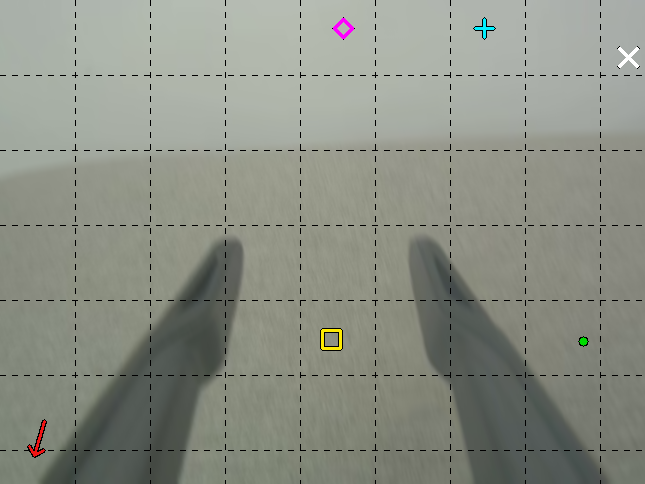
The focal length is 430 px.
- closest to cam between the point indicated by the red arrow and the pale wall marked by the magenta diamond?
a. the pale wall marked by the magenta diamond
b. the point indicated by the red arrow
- b.
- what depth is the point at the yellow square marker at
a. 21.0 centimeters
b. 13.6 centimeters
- a.
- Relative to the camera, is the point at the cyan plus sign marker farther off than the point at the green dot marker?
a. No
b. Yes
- b.
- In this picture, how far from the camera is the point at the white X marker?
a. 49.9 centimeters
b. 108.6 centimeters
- a.
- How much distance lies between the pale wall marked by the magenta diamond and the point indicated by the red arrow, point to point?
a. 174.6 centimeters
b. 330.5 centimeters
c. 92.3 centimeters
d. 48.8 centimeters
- d.
